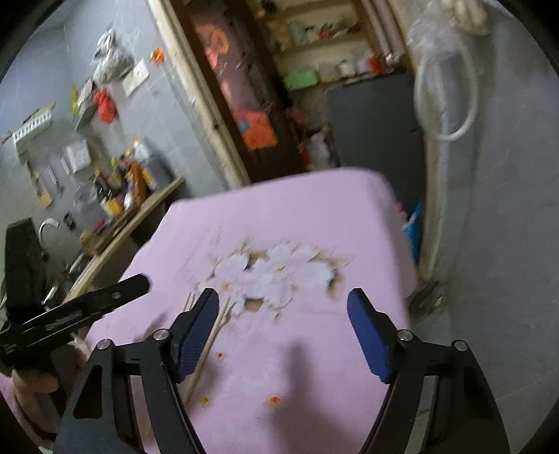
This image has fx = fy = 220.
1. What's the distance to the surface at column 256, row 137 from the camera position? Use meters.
about 1.433 meters
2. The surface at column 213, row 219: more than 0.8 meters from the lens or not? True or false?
false
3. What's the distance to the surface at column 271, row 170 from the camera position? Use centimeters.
about 157.6 centimeters
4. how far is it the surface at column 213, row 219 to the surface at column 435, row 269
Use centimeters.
about 90.8 centimeters
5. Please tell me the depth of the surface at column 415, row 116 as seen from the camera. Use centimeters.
about 70.0 centimeters
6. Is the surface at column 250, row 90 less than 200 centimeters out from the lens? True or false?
true
